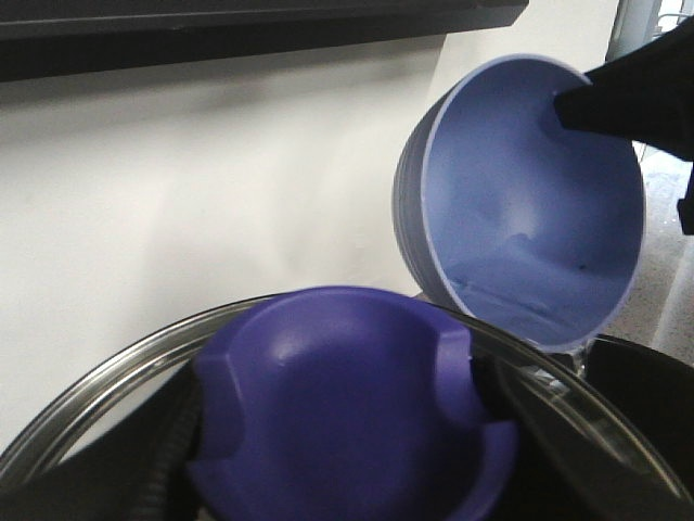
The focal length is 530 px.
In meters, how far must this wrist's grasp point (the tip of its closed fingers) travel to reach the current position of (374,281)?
0.441

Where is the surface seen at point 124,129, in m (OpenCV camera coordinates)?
(-0.131, -0.064, 0.316)

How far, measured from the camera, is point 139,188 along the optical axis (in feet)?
1.101

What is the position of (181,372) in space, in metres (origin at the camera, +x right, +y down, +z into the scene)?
(-0.031, 0.025, 0.101)

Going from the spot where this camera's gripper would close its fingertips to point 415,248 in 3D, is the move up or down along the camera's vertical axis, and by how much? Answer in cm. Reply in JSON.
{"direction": "up", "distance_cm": 2.8}

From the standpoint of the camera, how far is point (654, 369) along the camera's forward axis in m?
0.308

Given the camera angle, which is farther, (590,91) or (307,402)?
(590,91)

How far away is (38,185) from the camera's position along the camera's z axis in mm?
295

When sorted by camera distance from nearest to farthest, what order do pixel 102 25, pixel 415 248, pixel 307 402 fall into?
pixel 307 402 → pixel 102 25 → pixel 415 248

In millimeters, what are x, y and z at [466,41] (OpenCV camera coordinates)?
(115, -189, 518)

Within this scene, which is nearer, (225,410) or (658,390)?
(225,410)

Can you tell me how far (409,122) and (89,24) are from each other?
1.058 feet

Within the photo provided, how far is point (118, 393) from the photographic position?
89 mm

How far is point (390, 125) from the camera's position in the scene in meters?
0.484

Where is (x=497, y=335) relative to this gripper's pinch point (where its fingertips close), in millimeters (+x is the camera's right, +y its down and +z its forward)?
(52, 1, 70)

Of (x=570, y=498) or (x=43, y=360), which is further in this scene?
(x=43, y=360)

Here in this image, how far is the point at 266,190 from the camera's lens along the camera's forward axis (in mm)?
409

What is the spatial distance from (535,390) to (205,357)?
0.059 m

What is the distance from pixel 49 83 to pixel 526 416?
28.7 centimetres

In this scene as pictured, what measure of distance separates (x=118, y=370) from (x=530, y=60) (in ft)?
0.809

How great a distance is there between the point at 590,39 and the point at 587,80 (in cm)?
46.5

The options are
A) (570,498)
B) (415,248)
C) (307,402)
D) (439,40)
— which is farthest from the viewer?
(439,40)

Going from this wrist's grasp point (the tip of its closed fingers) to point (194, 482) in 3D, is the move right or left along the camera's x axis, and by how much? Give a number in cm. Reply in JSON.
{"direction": "left", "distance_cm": 2.3}

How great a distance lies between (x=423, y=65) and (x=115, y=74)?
278 mm

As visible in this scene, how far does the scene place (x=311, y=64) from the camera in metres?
0.396

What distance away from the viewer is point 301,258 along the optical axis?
1.529 feet

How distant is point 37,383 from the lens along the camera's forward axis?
1.106 ft
